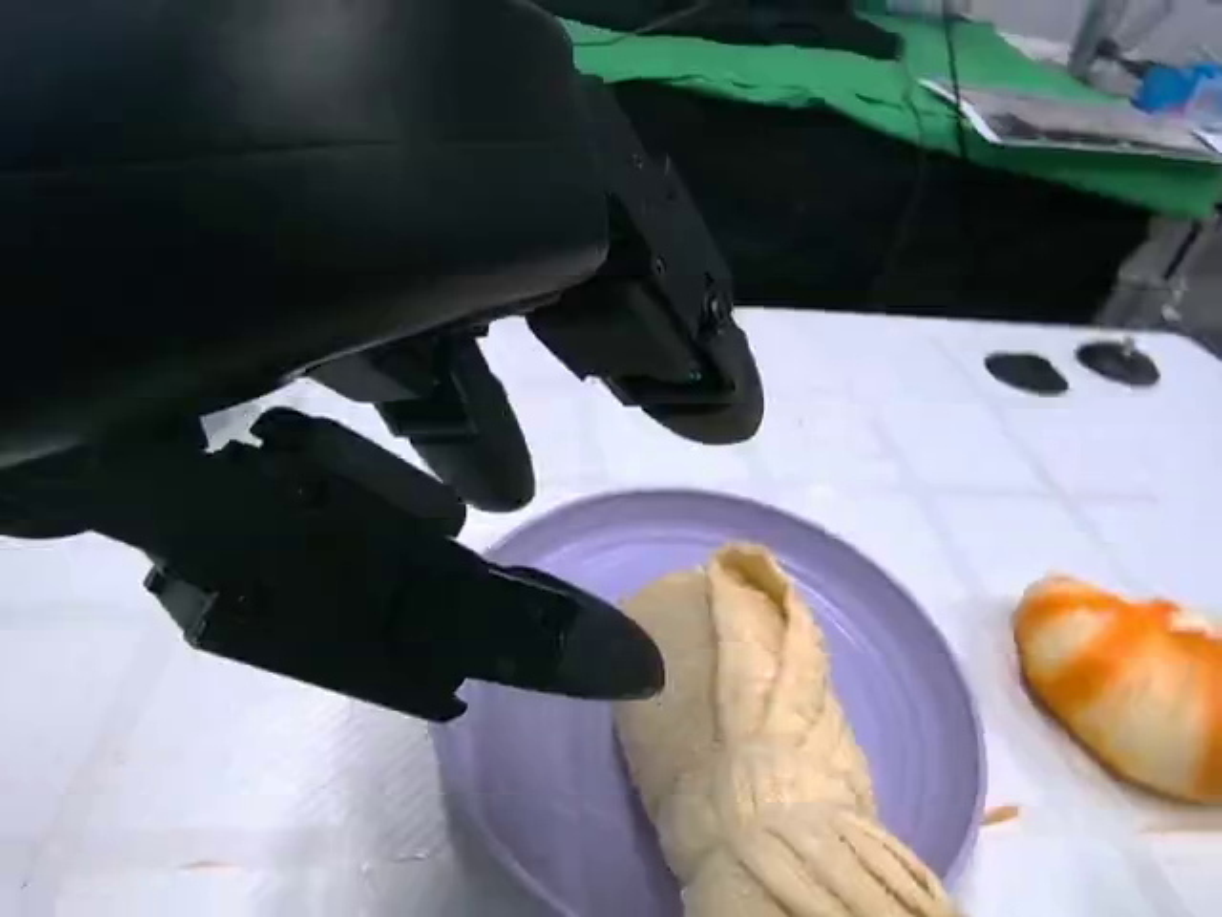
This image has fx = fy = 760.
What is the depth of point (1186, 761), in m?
0.265
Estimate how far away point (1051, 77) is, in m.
1.019
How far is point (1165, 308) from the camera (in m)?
0.833
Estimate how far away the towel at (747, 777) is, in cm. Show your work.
Real size ≈ 6.2 cm
Edges: (652, 824), (851, 727)
Size in the image = √((851 − 652)² + (824 − 727)²) = 221 px
Distance from the camera = focal length × real size / size in the image = 760 × 6.2 / 221 = 21.3 cm
